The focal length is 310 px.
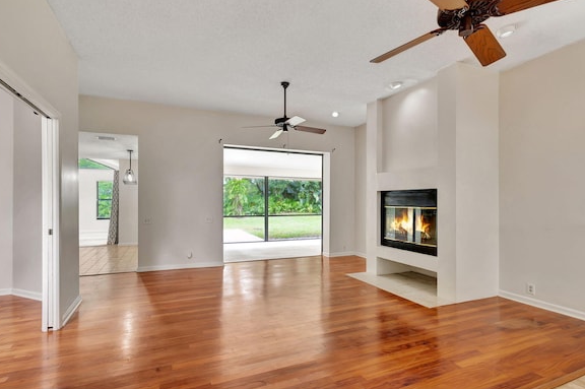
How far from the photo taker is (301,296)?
411 centimetres

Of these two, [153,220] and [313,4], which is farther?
[153,220]

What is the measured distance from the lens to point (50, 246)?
118 inches

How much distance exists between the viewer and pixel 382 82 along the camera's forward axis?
4461 millimetres

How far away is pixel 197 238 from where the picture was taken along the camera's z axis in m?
5.81

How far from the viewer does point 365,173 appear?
22.4ft

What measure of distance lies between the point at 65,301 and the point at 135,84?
10.1 ft

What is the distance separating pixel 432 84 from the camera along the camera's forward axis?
433 centimetres

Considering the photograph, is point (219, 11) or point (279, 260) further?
point (279, 260)

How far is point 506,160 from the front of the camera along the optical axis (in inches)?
156

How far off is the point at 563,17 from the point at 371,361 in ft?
11.5

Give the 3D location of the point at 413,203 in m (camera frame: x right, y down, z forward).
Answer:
(1.79, 0.14, 4.56)

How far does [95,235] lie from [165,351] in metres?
9.47

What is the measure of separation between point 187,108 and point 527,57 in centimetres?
517

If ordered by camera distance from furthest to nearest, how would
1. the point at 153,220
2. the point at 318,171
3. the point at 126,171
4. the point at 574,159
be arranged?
the point at 318,171 → the point at 126,171 → the point at 153,220 → the point at 574,159

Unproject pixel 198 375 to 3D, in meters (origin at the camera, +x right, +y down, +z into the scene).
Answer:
(-0.68, 1.30, 2.23)

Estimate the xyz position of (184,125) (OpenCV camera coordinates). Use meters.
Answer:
(-2.01, -1.28, 5.77)

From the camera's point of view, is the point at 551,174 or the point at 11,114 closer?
the point at 551,174

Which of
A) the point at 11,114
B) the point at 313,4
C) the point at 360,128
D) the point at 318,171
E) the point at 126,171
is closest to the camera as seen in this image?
the point at 313,4

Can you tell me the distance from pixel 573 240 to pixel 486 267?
3.13 ft

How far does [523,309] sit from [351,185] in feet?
13.3

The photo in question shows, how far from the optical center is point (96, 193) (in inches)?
417
